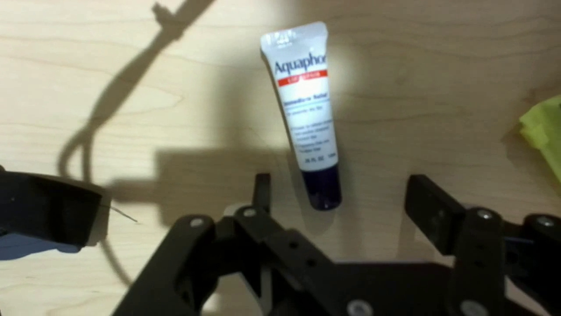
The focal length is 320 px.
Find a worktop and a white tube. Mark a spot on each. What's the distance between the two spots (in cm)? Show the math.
Worktop: at (438, 145), depth ≈ 16.0 cm
White tube: at (307, 110), depth ≈ 14.3 cm
Gap in the image plane ≈ 6.8 cm
Depth gap = 16.0 - 14.3 = 1.7 cm
Total distance = √(gap in the image plane² + depth gap²) = √(6.8² + 1.7²) = 7.0 cm
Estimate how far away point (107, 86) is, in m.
0.162
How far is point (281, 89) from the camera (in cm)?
14.4
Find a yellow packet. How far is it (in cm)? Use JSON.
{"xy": [543, 127], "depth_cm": 14.7}
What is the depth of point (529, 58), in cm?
14.6
